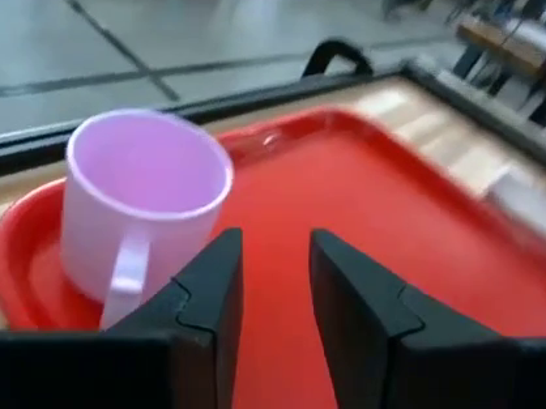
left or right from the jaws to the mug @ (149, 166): Left.
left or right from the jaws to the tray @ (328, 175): Right.
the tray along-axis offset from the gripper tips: 33.1 cm.
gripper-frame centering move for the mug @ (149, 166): 7.1 cm to the left, then 3.1 cm down.
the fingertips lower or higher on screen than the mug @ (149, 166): Lower.
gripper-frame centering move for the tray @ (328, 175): 8.0 cm to the right, then 9.7 cm down.
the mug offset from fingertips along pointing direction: 16.2 cm.
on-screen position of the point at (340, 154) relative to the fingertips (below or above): Above.
